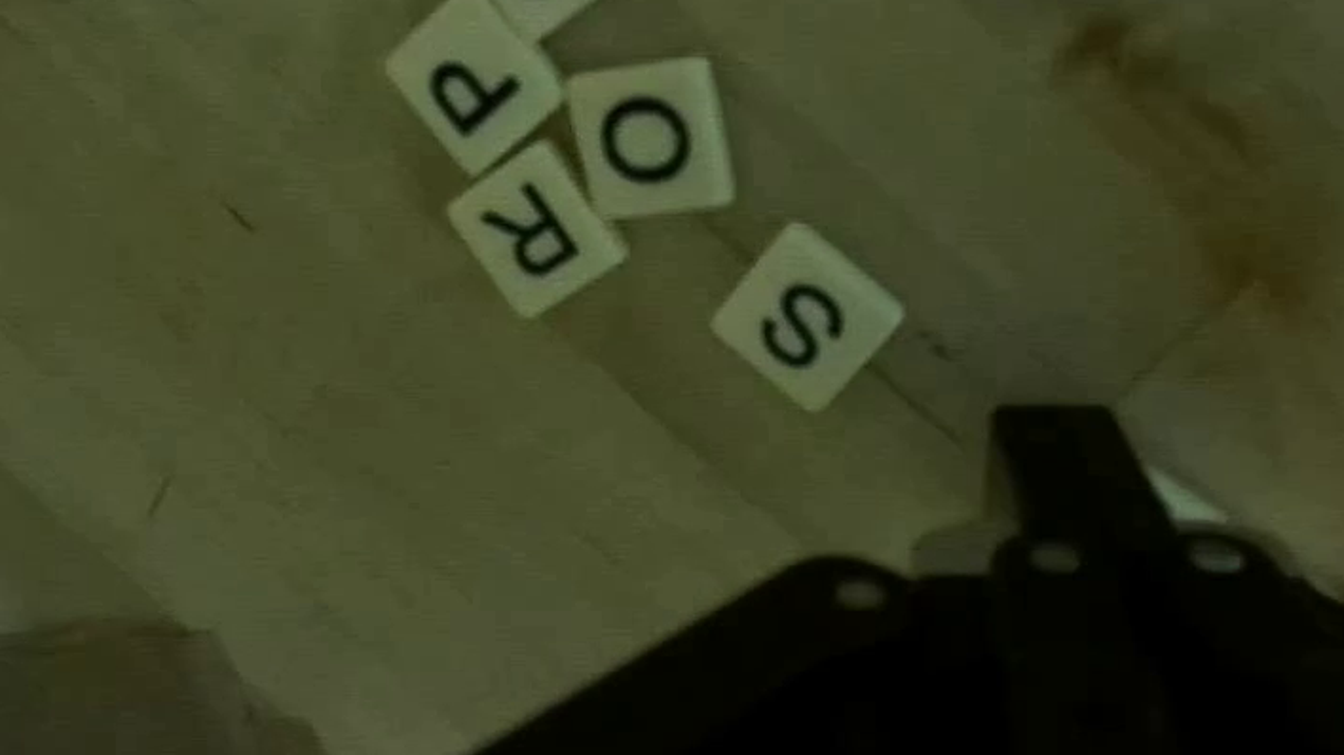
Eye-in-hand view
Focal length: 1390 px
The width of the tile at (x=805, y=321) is 1.9 centimetres.
